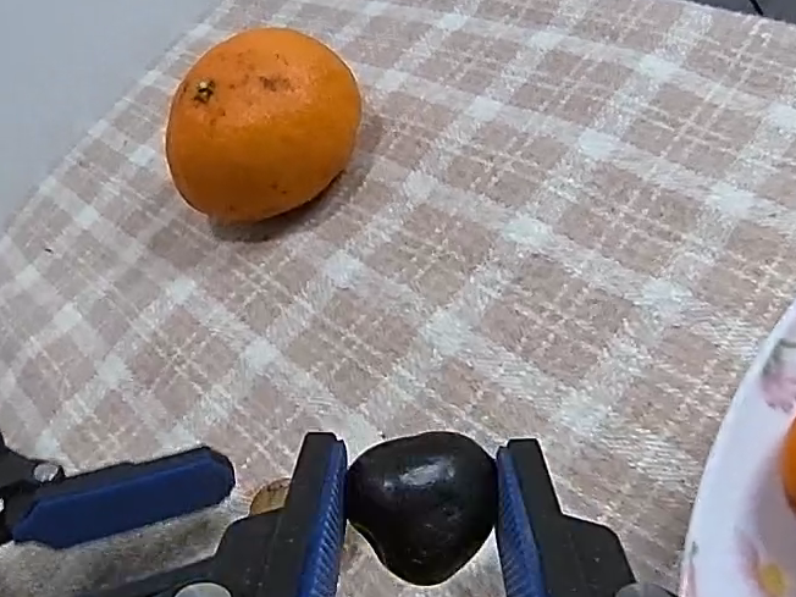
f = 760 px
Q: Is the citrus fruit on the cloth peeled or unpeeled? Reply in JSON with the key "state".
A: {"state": "unpeeled"}
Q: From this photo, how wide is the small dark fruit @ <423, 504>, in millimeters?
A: 24 mm
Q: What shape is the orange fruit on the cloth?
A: round, slightly flattened
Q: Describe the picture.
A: A gripper with blue pads holds a shiny, dark rounded object above a checked cloth, with an orange citrus fruit lying on the cloth and part of a floral-patterned white dish at the right.
